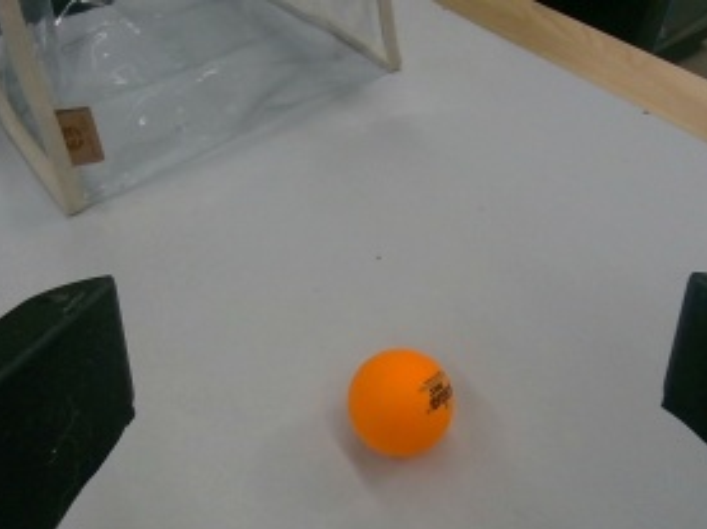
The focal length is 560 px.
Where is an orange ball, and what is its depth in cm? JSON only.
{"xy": [400, 405], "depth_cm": 19.4}
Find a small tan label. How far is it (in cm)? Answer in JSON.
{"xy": [75, 118], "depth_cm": 29.1}
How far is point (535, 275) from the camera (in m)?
0.273
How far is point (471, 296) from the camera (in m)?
0.267
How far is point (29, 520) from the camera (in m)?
0.065
